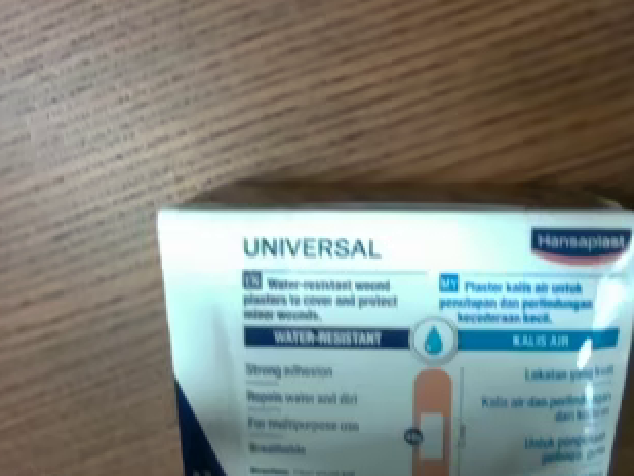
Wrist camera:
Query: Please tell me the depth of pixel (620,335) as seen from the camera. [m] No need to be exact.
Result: Its depth is about 0.10 m.
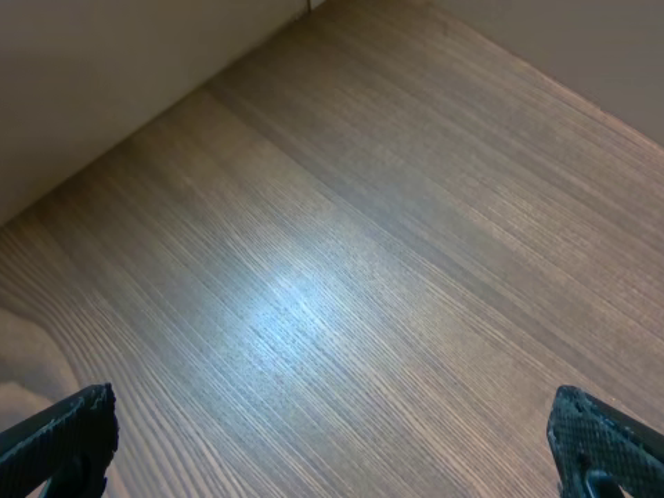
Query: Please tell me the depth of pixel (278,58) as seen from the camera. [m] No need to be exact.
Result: Its depth is about 0.54 m.
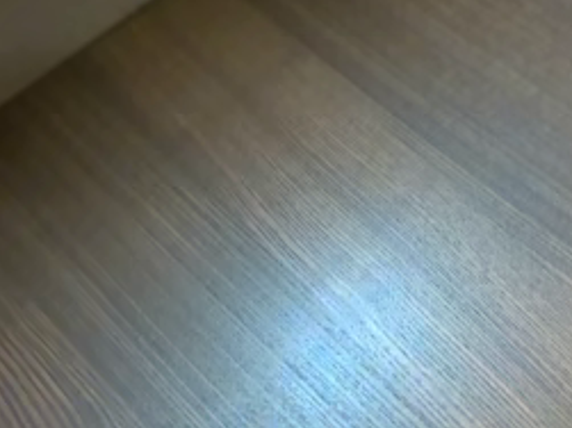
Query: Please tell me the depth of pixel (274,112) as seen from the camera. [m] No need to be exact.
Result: Its depth is about 0.48 m.
